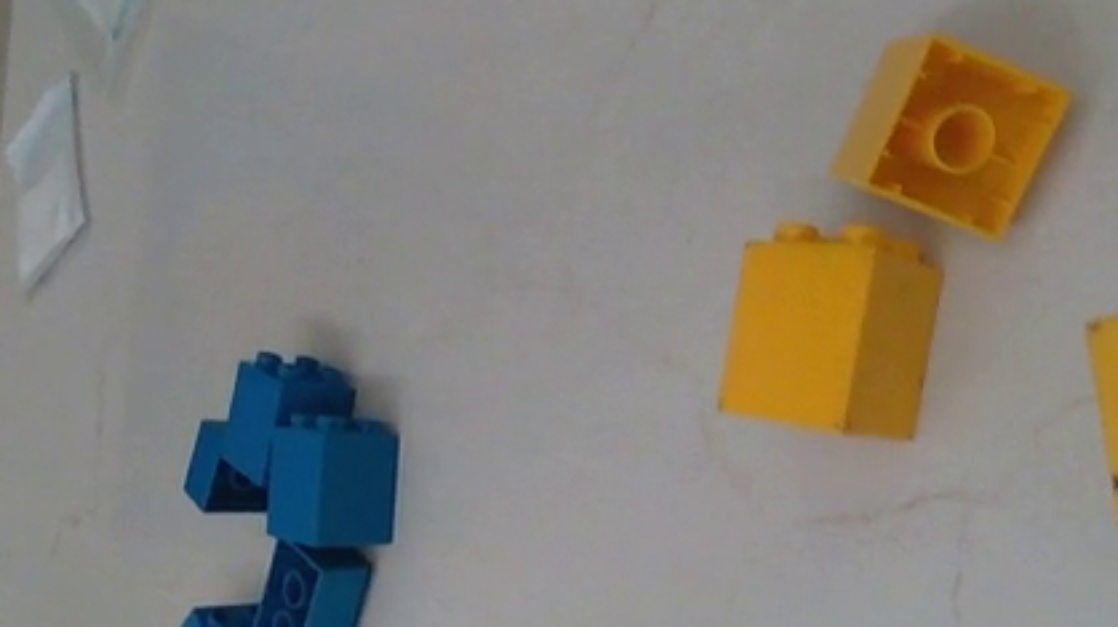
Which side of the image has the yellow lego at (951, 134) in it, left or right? right
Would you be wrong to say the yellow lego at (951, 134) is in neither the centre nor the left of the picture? no
